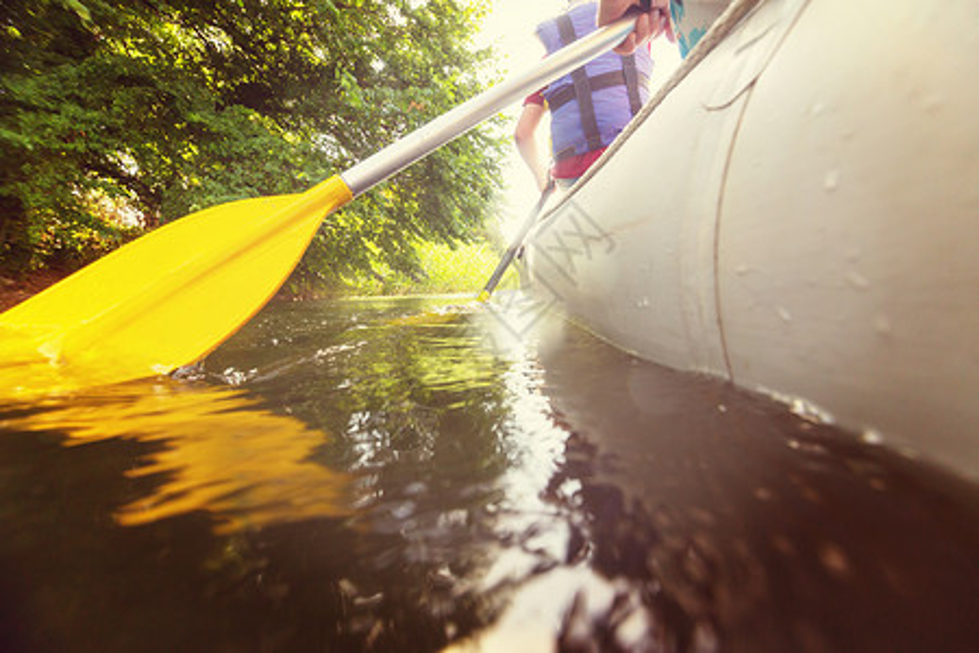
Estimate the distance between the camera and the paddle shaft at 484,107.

0.750 meters

